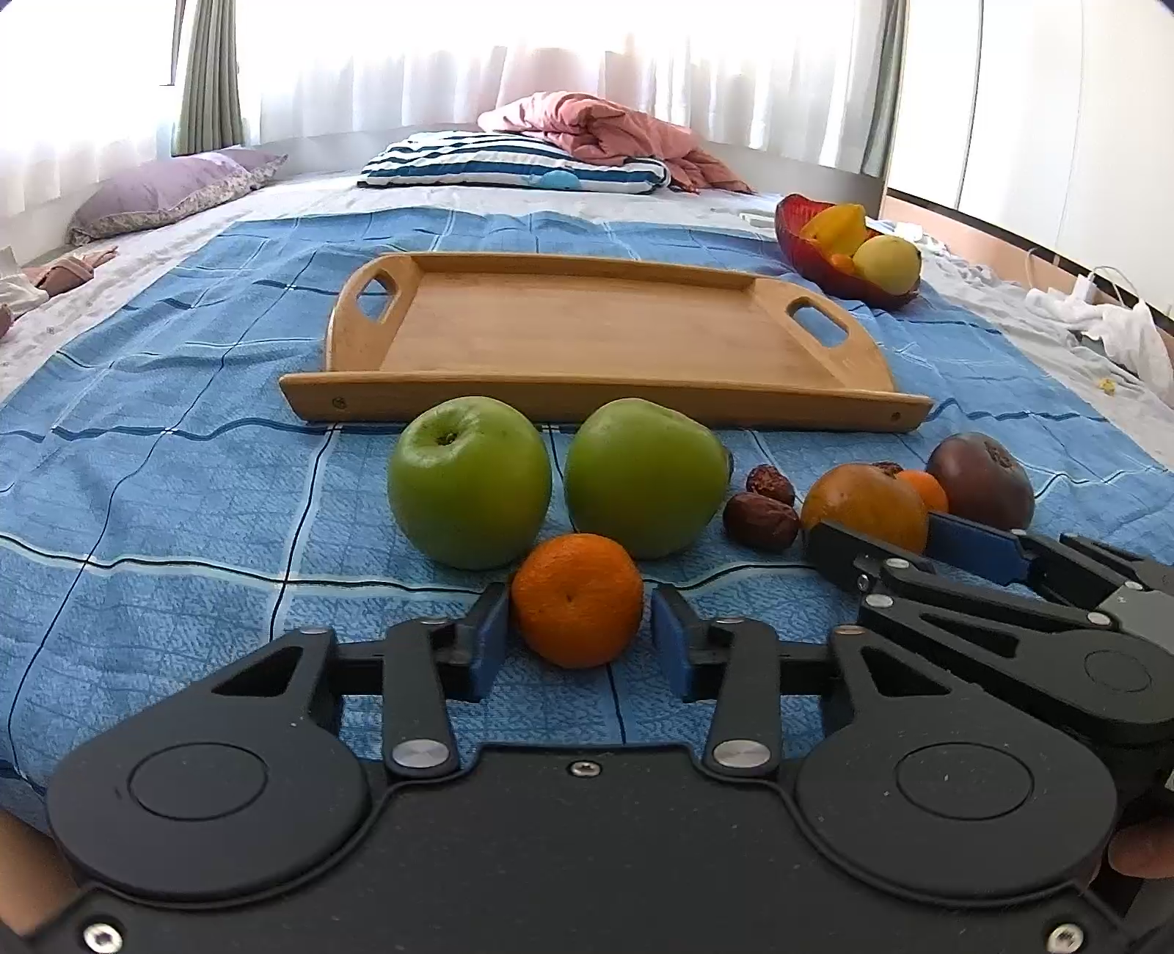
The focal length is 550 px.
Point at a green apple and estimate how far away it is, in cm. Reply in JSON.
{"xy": [470, 465], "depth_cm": 16.6}
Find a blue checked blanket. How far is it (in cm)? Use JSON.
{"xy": [177, 521], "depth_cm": 18.1}
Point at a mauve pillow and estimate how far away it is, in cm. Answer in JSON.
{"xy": [156, 194], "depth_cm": 83.6}
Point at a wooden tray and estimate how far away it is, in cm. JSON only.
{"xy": [556, 336], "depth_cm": 35.4}
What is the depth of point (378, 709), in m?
0.131
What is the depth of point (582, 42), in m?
1.340
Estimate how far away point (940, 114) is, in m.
1.150
